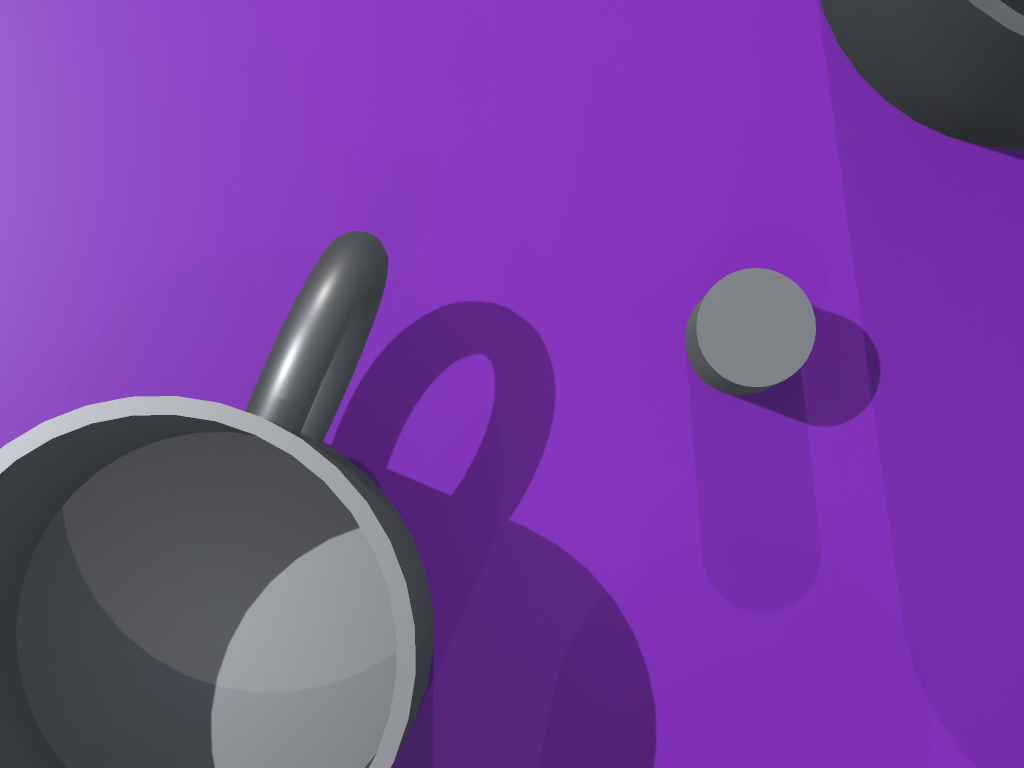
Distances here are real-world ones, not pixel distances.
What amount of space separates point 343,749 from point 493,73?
0.133 meters

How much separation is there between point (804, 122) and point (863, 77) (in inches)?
0.56

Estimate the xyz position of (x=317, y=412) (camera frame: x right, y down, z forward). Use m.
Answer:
(-0.035, 0.005, 0.423)

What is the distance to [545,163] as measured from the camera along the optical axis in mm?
449

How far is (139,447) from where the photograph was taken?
0.440 m

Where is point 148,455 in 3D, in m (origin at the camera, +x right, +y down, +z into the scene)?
(-0.069, 0.014, 0.442)

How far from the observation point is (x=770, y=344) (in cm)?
41.8

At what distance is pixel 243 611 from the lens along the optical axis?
1.443 feet

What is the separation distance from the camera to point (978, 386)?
0.446 meters

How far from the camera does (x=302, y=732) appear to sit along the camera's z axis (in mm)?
439

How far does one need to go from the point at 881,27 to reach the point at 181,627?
0.562ft

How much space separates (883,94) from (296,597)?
0.487ft

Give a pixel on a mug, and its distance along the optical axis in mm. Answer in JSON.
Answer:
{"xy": [214, 569], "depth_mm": 440}

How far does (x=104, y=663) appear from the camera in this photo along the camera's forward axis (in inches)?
17.30

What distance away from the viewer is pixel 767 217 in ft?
1.470
